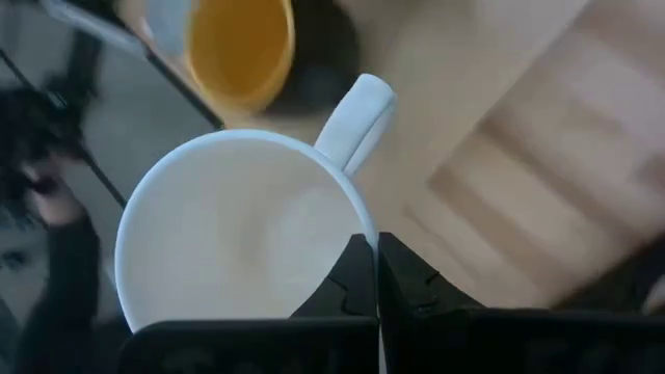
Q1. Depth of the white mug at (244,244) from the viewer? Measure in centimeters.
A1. 15.1 centimeters.

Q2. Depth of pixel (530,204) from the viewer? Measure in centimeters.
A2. 38.8 centimeters.

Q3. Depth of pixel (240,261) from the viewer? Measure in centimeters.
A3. 15.0 centimeters.

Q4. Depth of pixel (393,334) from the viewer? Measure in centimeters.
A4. 7.5 centimeters.

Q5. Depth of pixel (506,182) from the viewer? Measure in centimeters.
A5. 39.5 centimeters.

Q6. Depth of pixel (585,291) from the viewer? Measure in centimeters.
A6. 37.9 centimeters.

